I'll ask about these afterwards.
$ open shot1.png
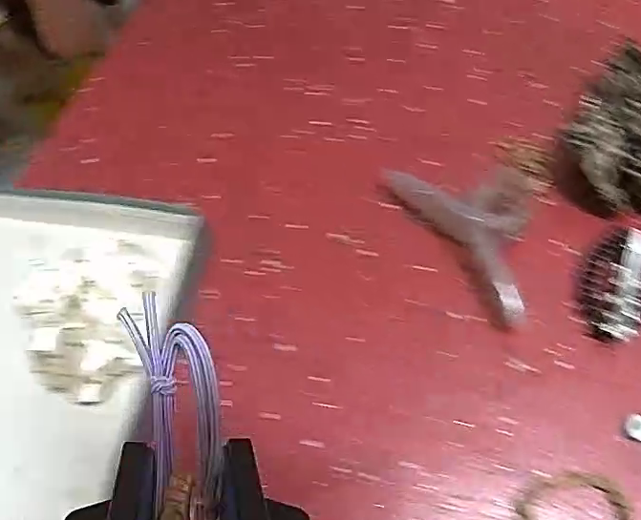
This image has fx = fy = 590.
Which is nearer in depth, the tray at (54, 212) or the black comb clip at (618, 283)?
The black comb clip.
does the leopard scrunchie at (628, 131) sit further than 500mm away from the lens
No.
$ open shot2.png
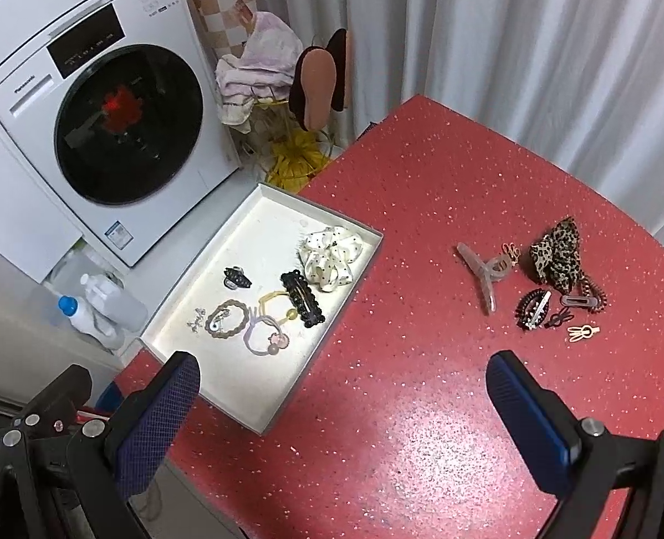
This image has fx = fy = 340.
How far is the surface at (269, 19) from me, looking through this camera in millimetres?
673mm.
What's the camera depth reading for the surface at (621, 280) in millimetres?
404mm.
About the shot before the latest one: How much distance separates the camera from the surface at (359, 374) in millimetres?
290mm.
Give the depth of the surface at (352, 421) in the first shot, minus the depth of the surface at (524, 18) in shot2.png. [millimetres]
-205mm.
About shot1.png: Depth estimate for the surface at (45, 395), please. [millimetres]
293mm.
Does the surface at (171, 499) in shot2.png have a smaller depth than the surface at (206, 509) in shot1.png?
No.
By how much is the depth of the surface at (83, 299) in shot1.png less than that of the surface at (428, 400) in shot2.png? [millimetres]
75mm.
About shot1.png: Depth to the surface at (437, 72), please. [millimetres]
377mm.
